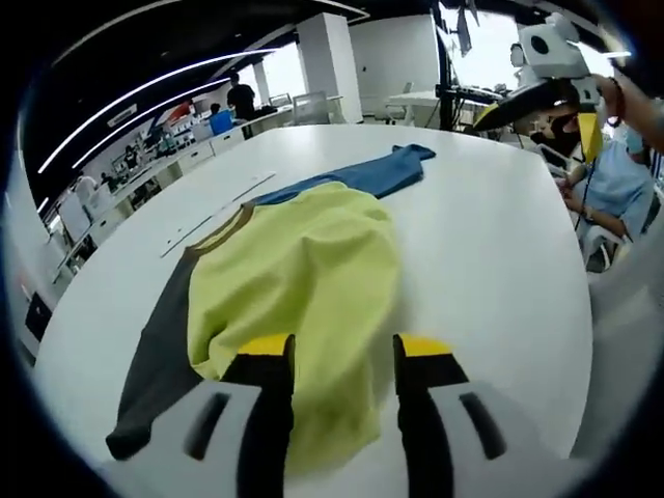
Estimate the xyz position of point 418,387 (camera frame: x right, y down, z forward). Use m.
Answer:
(0.027, 0.051, 0.063)

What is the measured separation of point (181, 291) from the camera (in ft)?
0.700

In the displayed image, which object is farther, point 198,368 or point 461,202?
point 461,202

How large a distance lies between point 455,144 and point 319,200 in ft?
1.336

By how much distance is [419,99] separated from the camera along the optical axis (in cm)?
161.2

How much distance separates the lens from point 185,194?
50.5cm

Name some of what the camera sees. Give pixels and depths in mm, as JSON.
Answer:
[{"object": "table", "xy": [488, 239], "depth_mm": 204}, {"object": "garment", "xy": [301, 276], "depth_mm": 159}]

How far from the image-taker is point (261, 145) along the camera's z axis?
2.353 ft

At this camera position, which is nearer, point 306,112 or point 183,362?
point 183,362

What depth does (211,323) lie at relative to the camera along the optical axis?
159 mm

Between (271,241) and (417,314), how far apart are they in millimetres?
179

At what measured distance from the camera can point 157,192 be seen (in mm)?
3097

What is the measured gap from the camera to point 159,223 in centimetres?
40.0

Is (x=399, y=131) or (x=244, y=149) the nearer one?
(x=399, y=131)

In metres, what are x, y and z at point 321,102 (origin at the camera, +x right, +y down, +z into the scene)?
(-0.263, -1.824, 2.371)

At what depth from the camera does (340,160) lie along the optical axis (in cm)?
43.5

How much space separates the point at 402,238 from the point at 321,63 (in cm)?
462.3

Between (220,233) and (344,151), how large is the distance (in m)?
0.327
